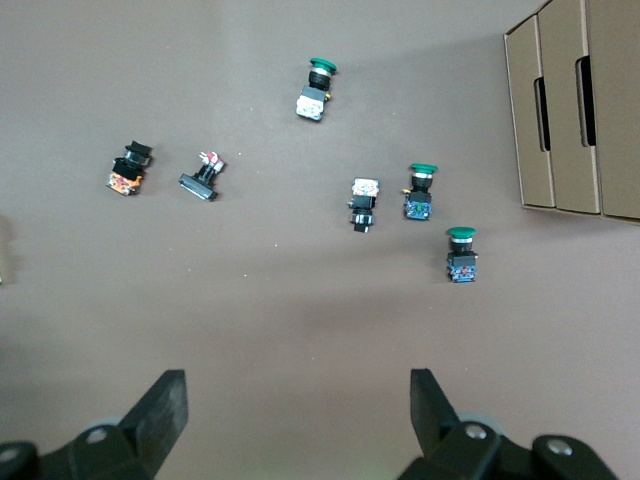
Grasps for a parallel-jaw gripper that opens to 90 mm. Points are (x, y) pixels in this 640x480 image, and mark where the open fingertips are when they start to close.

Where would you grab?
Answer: [[203, 146], [210, 204]]

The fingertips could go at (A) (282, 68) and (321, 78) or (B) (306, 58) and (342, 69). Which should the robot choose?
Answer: B

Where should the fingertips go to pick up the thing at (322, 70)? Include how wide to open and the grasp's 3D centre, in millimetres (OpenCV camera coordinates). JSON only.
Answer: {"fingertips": [[298, 84], [336, 97]], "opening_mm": 57, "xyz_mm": [-8, -213, 547]}

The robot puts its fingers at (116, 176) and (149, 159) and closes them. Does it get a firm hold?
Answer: No

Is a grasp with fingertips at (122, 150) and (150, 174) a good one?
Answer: Yes

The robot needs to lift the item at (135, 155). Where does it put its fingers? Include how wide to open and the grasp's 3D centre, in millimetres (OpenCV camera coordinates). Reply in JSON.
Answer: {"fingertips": [[108, 163], [154, 180]], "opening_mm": 71, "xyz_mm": [-283, -104, 570]}

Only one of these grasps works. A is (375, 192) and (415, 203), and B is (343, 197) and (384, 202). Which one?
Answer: B

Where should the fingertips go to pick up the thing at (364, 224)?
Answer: [[357, 235], [370, 176]]

